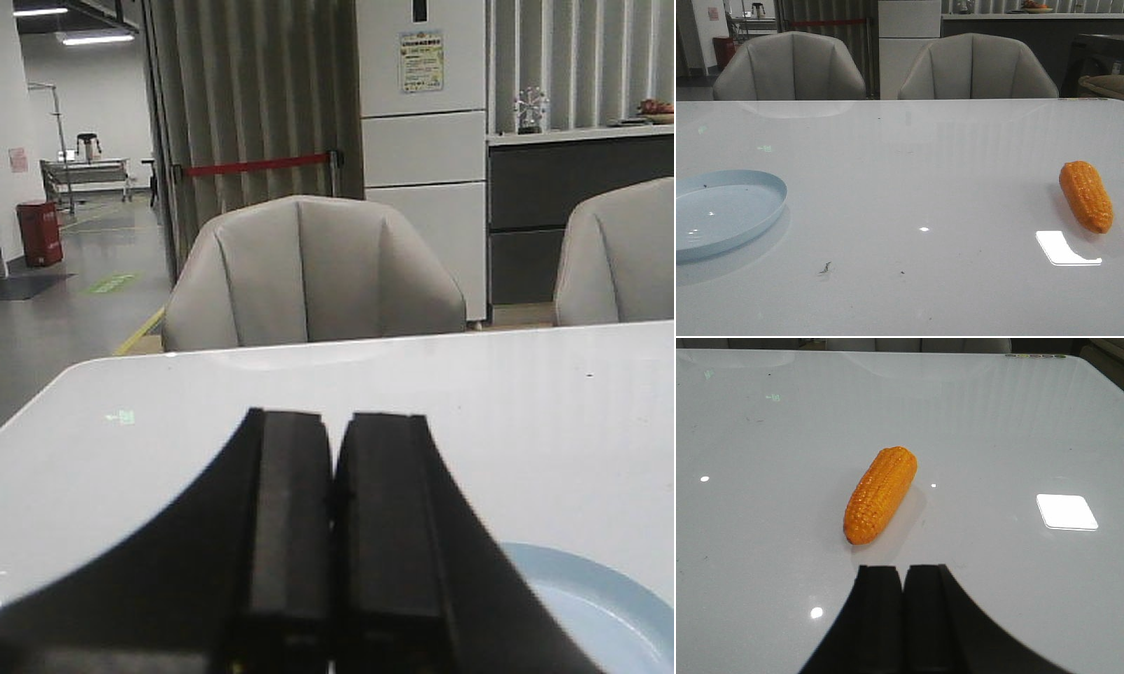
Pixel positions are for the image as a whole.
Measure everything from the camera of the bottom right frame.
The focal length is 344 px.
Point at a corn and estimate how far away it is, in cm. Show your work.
Pixel: (880, 494)
Edge pixels: (858, 483), (898, 508)
Apparent size = √((898 − 858)² + (508 − 483)²) = 47 px
Actual size ≈ 4.6 cm
Distance from the camera = focal length × actual size / apparent size = 344 × 4.6 / 47 = 33.7 cm
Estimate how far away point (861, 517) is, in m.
0.304
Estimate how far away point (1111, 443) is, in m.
0.485
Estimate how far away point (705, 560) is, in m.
0.309
